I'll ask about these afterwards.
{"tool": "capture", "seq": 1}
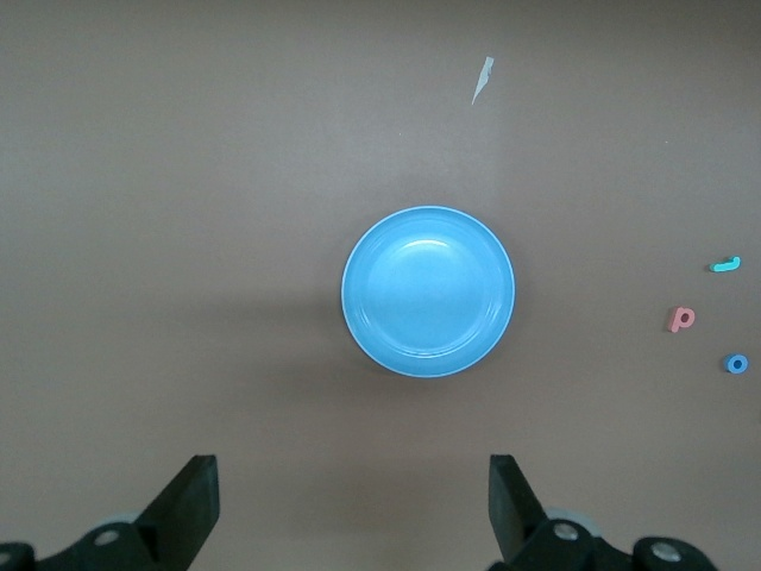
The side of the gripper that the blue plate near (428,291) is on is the right.
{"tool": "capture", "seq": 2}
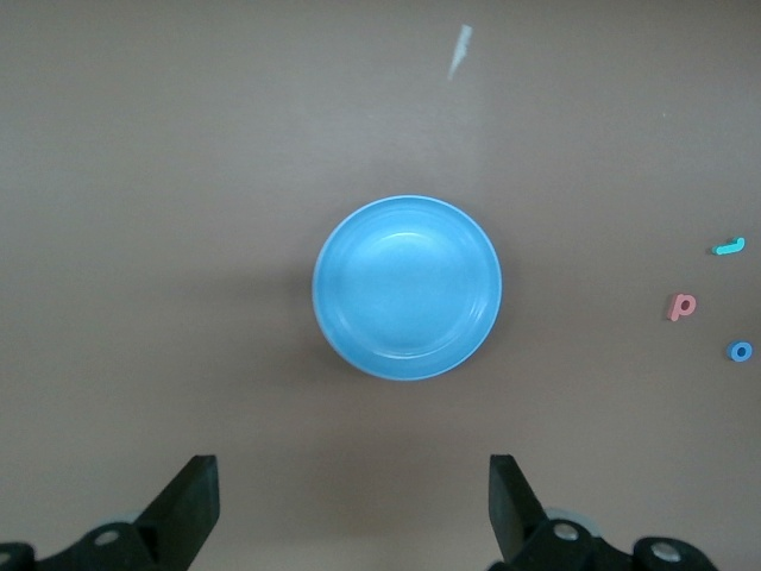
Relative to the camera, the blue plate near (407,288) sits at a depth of 0.499 metres.
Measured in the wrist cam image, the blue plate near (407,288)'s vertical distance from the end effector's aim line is 0.035 metres up.
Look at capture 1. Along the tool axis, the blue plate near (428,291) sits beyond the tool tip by 0.380 metres.
